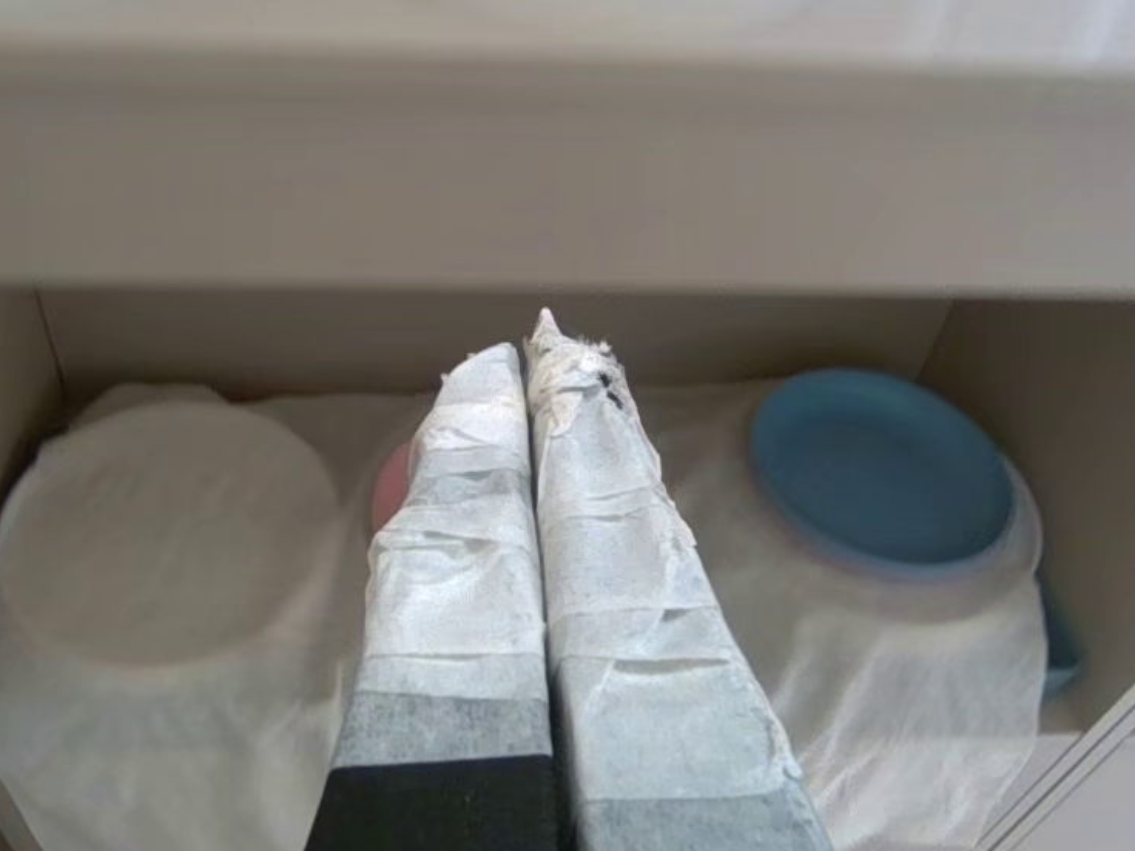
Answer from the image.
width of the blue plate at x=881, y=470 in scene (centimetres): 18.7
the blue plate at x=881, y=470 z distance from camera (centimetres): 75.1
